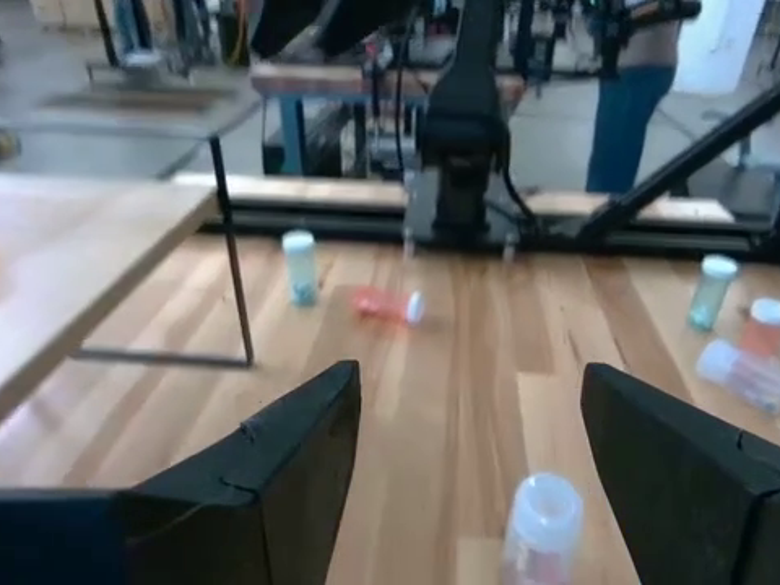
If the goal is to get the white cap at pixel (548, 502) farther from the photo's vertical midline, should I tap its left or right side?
left

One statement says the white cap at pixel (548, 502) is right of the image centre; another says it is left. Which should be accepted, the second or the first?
the first

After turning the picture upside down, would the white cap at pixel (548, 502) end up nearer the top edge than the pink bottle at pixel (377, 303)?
yes

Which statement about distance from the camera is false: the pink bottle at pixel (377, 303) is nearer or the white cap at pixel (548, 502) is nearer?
the pink bottle is nearer

